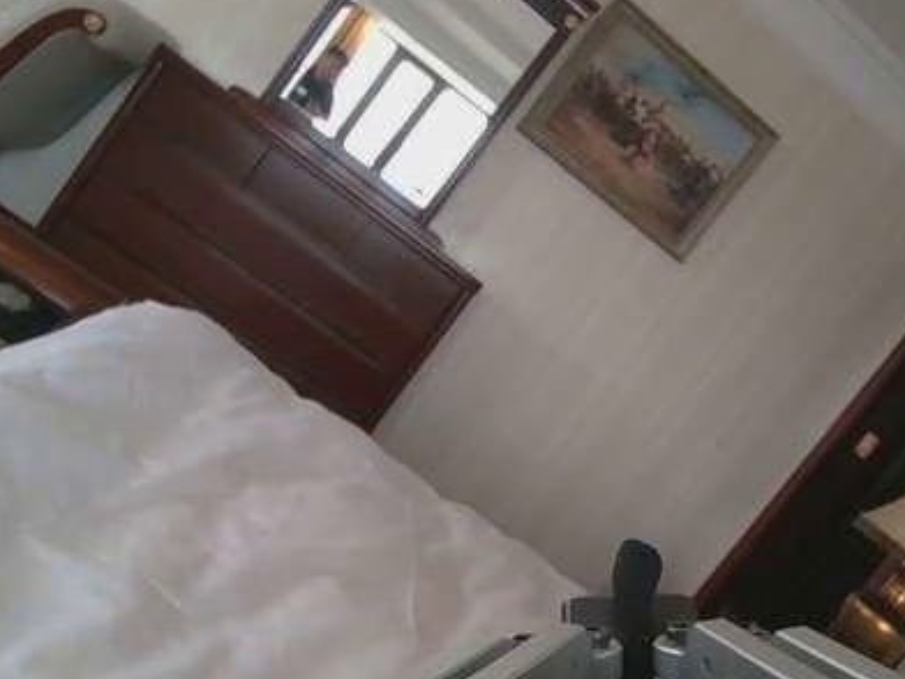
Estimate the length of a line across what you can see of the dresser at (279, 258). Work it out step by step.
Real size ≈ 114.3 cm
Endpoints: (102, 137), (422, 356)
Size in pixels = √((422 - 102)² + (356 - 137)²) = 388 px
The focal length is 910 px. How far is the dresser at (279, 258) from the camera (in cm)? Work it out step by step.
Depth = focal length · real size / size in pixels = 910 · 114.3 / 388 = 268.1 cm
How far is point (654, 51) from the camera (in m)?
3.330
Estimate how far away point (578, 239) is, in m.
3.444
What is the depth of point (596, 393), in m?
3.596
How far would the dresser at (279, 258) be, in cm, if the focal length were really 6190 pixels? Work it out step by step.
Depth = focal length · real size / size in pixels = 6190 · 114.3 / 388 = 1823.5 cm
